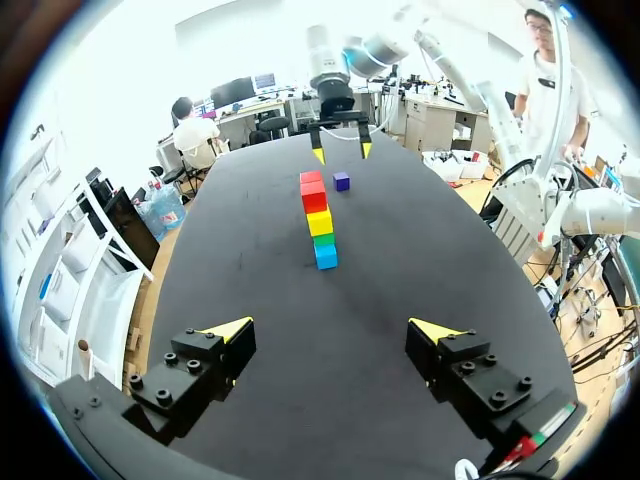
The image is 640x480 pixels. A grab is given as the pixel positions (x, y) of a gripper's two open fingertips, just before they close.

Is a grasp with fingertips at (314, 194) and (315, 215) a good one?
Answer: No

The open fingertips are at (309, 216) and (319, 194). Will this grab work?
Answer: No

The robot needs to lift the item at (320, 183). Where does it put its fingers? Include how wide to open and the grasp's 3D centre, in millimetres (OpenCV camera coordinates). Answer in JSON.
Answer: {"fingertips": [[296, 208], [332, 201]], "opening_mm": 52, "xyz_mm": [-21, -55, 291]}

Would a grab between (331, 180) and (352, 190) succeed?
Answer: Yes

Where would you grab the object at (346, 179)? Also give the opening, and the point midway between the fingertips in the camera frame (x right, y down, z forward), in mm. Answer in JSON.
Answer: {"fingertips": [[330, 187], [351, 182]], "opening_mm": 51, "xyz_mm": [26, -137, 471]}

